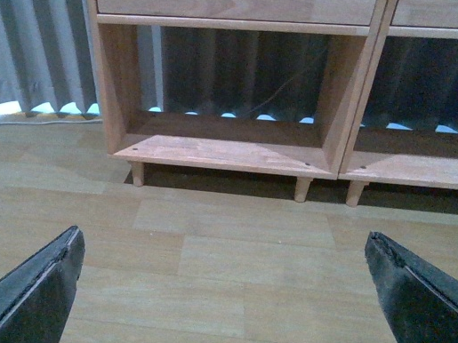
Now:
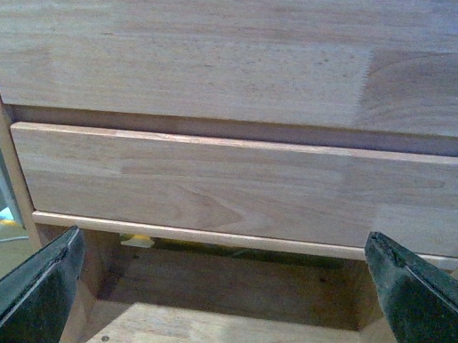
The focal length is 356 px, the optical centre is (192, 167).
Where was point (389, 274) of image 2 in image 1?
on the gripper
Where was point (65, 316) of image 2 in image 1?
on the gripper
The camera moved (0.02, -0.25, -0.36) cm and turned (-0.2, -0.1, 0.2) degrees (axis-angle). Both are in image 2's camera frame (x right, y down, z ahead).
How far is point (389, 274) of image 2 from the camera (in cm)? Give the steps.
Match in image 1: it moves with the camera, so can't triangulate
Estimated depth ≈ 9.1 cm
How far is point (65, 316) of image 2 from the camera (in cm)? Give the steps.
Match in image 1: it moves with the camera, so can't triangulate
Estimated depth ≈ 9.2 cm
